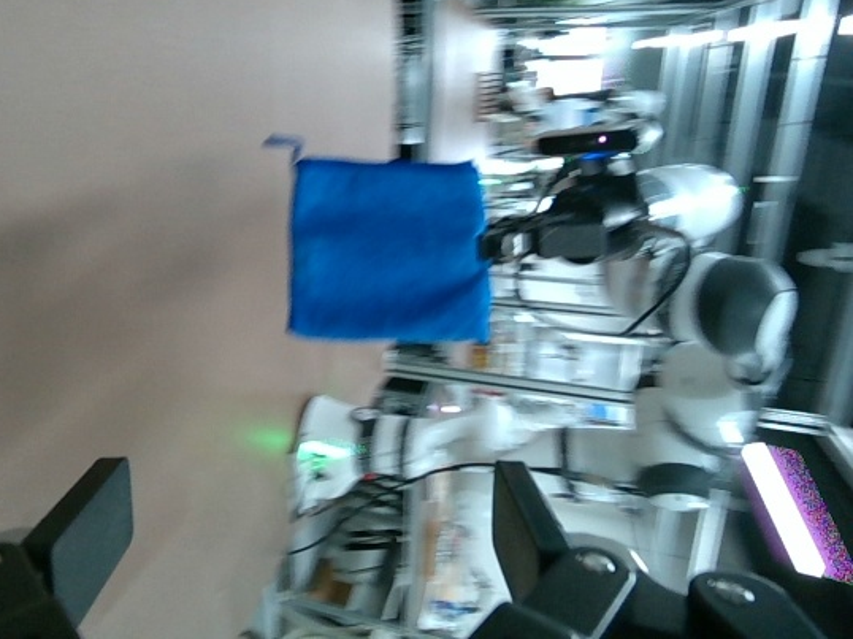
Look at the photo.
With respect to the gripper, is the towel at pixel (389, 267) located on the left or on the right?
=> Right, that's it.
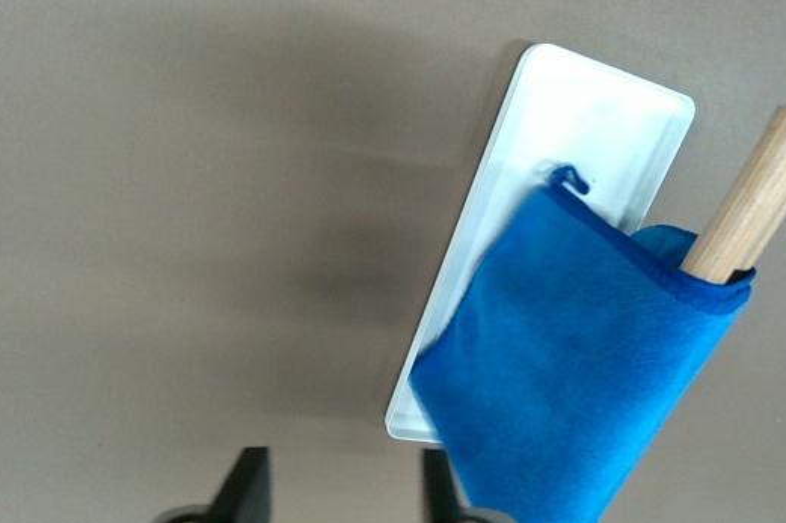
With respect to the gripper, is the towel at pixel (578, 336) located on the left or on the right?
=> Right, that's it.
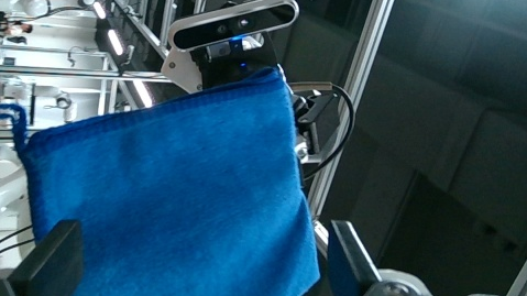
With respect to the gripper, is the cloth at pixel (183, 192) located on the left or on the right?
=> Left, that's it.
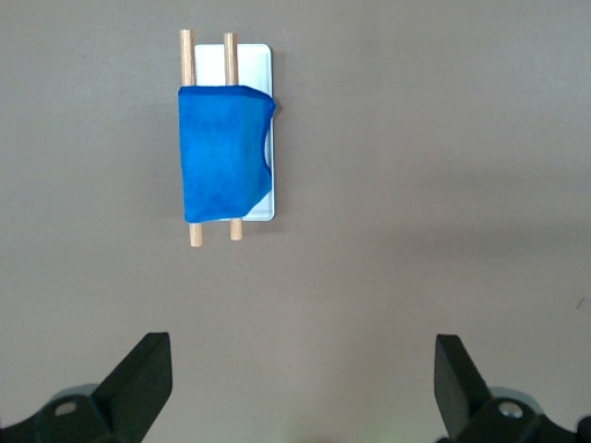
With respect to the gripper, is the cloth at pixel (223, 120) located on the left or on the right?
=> Left, that's it.
